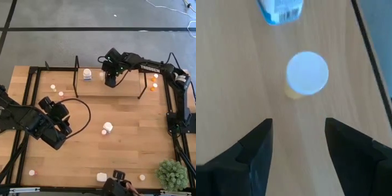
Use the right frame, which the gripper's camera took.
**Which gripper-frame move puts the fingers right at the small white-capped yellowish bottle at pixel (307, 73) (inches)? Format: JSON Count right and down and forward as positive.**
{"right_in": 0.1, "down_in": -1.3, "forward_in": 0.3}

